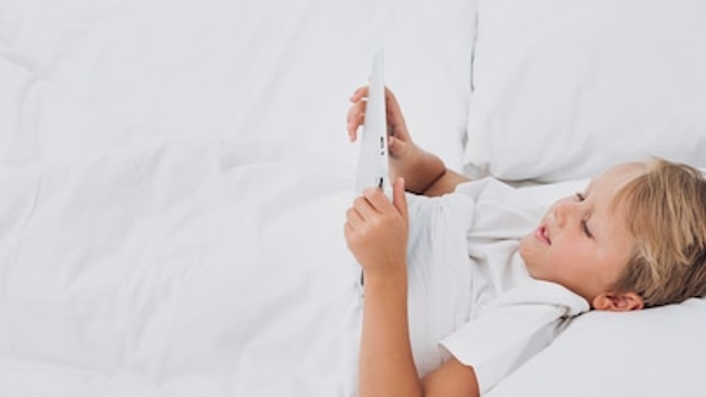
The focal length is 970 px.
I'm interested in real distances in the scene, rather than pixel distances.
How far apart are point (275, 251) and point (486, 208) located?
0.28 metres

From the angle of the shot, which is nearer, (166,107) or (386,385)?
(386,385)

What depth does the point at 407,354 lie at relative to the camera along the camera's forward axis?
3.36 ft

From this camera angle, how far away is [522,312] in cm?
104

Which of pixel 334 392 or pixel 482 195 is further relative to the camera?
pixel 482 195

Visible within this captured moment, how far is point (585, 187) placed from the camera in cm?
126

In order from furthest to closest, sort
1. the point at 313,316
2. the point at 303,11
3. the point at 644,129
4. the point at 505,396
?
the point at 303,11
the point at 644,129
the point at 313,316
the point at 505,396

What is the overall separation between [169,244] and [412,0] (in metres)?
0.74

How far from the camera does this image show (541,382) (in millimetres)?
924

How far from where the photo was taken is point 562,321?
42.2 inches

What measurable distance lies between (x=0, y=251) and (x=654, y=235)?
746mm

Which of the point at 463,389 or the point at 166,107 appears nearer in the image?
the point at 463,389

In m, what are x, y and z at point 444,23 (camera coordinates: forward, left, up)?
(1.64, -0.15, 0.29)

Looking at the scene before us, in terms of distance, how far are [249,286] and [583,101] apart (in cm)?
57

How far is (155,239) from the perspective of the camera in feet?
3.82

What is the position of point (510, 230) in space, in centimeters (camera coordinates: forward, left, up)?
(121, -20, -4)

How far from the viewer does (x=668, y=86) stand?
1358 mm

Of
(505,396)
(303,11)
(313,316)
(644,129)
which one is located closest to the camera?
(505,396)

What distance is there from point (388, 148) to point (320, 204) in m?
0.13

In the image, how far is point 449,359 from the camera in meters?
1.09

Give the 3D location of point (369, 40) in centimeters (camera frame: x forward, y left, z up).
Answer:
(159, -3, 26)

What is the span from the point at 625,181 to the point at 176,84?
73 cm

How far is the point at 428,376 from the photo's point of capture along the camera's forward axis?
1.07 m
